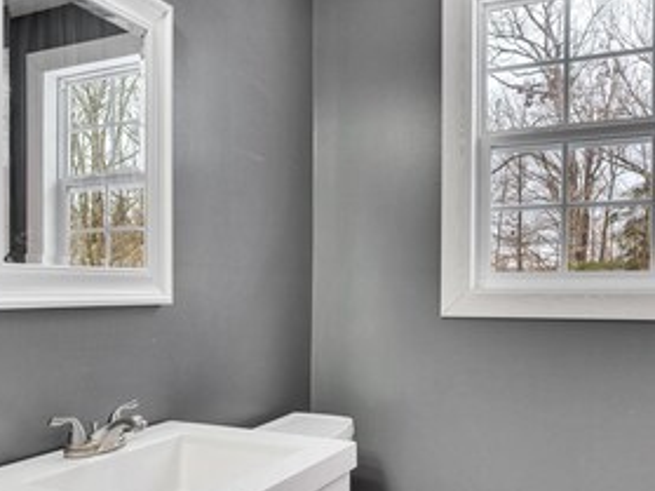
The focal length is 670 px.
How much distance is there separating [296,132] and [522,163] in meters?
0.75

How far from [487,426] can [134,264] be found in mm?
1215

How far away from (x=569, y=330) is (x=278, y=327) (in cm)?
90

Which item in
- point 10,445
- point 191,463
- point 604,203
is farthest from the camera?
point 604,203

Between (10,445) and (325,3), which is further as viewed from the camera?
(325,3)

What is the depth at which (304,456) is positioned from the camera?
51.8 inches

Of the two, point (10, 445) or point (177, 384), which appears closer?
point (10, 445)

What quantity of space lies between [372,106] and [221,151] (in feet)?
2.13

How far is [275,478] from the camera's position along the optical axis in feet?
3.83

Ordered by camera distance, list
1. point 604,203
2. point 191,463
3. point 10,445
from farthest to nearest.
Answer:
point 604,203, point 191,463, point 10,445

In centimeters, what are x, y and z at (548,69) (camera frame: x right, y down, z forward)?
(69, -55, 221)

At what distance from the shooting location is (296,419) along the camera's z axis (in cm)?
213

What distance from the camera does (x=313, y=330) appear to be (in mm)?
2391

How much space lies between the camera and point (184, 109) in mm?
1799

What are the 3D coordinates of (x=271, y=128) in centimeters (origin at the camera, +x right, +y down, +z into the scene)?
(-19, -37, 219)

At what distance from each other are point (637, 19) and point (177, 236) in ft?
4.97

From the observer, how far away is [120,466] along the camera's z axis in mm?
1343

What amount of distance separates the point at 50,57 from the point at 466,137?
1.30m

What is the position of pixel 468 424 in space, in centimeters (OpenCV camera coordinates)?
(45, 57, 213)

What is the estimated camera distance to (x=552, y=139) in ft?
7.12

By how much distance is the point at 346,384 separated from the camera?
2.32 metres

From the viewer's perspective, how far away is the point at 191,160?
181cm

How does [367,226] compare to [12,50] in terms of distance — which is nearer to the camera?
[12,50]
